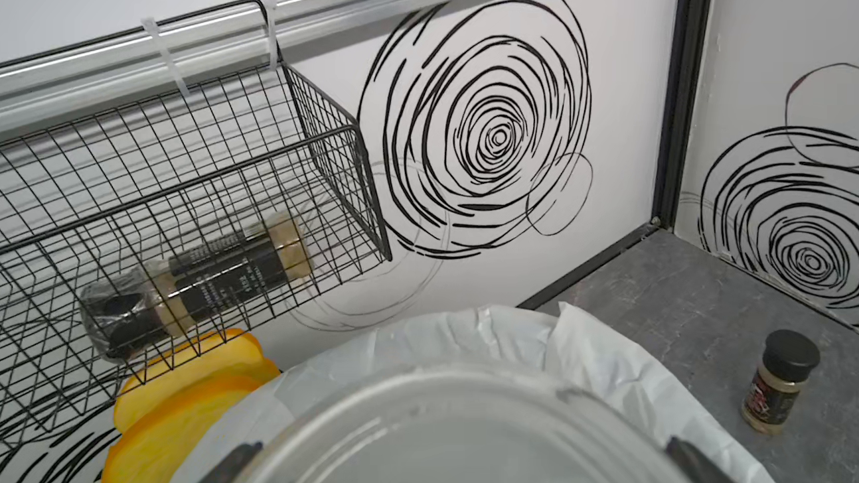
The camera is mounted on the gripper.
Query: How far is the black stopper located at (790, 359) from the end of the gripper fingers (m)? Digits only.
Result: 0.430
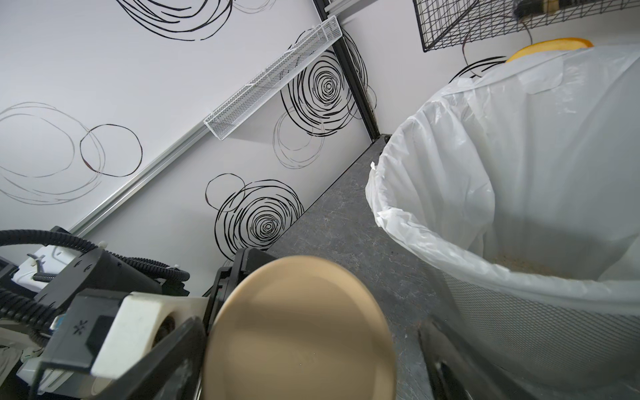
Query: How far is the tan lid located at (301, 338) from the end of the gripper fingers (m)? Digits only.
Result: 0.007
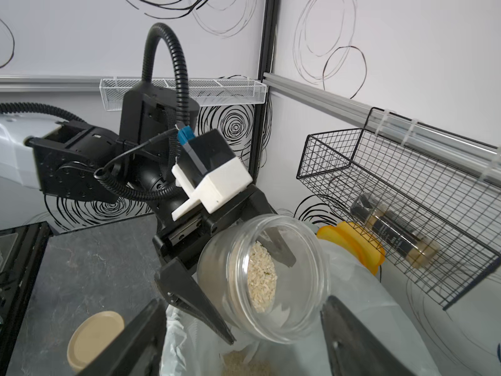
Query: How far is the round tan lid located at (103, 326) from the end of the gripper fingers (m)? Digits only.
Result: 0.392
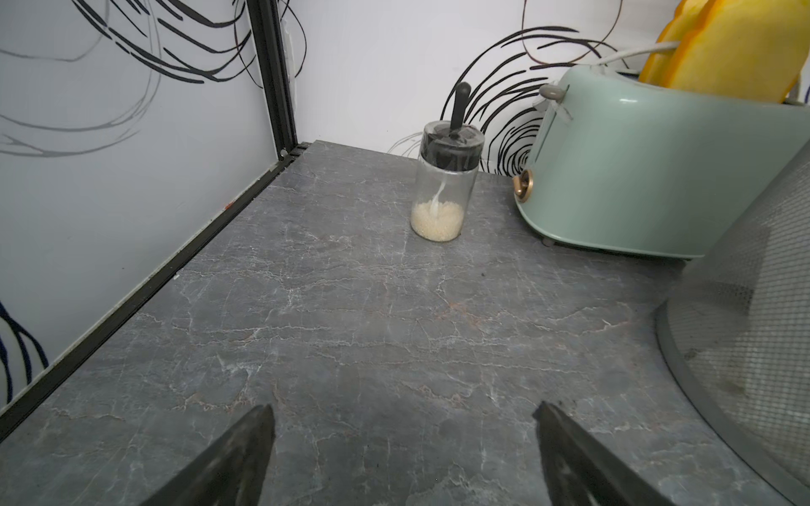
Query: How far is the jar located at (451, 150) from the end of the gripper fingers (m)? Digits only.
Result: 0.227
